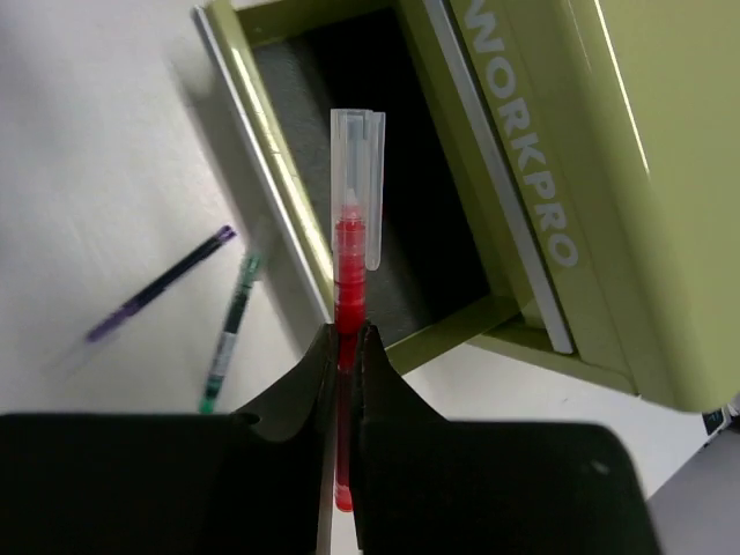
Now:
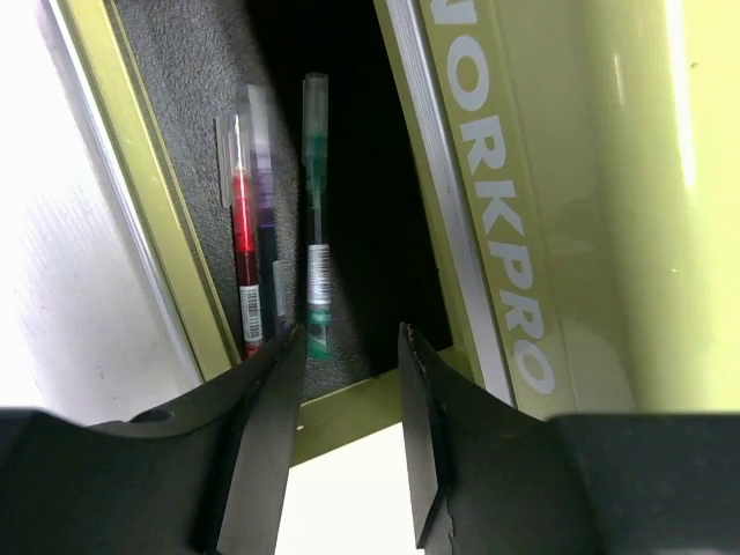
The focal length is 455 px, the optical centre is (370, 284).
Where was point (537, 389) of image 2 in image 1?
[566, 264]
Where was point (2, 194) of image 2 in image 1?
[164, 211]
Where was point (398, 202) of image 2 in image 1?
[435, 186]
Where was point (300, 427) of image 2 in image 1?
[390, 360]
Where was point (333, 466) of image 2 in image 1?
hidden
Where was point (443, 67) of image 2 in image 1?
[483, 76]
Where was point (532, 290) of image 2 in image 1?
[555, 197]
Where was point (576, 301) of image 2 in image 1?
[583, 192]
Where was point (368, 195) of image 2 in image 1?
[414, 184]
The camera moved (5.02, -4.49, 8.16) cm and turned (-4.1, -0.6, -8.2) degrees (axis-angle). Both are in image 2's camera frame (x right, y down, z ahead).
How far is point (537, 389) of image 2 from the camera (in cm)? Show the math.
Same point in image 1: (566, 264)
Lens distortion: small
Without the rotation = (566, 264) rotated by (4.1, 0.6, 8.2) degrees = (576, 260)
Disparity in y = 260 − 389 = -129 px
Pixels from centre = 260 − 284 = -24 px
Depth = (focal length × move down − pixels from centre × move ahead) ÷ disparity = (455 × (-4.49) − (-24) × 8.16) ÷ (-129) = (-2042.95 − (-195.84)) ÷ (-129) = -1847.11 ÷ (-129) = 14.3 cm
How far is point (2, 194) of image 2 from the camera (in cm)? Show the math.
Same point in image 1: (164, 211)
Lens distortion: small
Without the rotation = (164, 211) rotated by (4.1, 0.6, 8.2) degrees = (181, 149)
Disparity in x = 181 − 2 = 179 px
Pixels from centre = 181 − 370 = -189 px
Depth = (focal length × move right − pixels from centre × move ahead) ÷ disparity = (455 × 5.02 − (-189) × 8.16) ÷ 179 = (2284.1 − (-1542.24)) ÷ 179 = 3826.34 ÷ 179 = 21.4 cm
